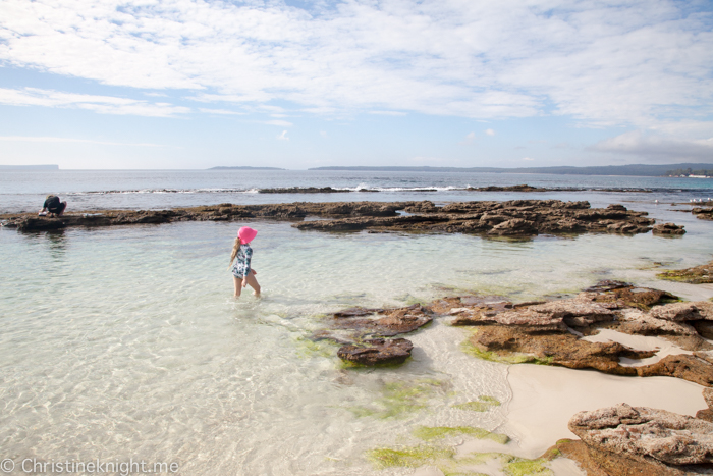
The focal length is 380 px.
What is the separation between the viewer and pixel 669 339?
599 cm

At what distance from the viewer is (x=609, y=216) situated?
77.3 ft

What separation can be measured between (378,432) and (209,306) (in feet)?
16.5

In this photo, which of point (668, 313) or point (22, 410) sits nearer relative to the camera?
point (22, 410)

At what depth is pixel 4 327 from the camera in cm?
643

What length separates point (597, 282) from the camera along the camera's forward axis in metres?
9.84

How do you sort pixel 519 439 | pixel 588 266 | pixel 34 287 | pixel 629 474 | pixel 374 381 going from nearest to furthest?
pixel 629 474 → pixel 519 439 → pixel 374 381 → pixel 34 287 → pixel 588 266

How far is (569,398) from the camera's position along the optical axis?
4473 mm

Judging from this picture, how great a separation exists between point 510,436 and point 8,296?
9980 mm

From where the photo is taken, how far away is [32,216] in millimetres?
18828

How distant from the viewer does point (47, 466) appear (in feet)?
11.5

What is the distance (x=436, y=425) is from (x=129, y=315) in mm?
5996

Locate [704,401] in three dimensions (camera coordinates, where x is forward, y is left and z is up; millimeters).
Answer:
(4289, -3937, -1845)

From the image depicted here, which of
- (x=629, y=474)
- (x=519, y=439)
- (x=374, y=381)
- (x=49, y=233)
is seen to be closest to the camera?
(x=629, y=474)

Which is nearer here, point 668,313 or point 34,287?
point 668,313

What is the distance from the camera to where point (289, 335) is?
6.41 metres

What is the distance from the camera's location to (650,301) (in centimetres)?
791

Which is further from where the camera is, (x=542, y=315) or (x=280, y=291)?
(x=280, y=291)

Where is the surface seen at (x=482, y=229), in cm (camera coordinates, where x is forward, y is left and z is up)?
(1941, -644, 42)

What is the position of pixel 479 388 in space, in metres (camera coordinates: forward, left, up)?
(4.76, -1.54, -1.89)

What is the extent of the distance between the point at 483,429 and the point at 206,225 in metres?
19.9

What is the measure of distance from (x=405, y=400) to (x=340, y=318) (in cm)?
279

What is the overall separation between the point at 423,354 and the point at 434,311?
1.92 metres
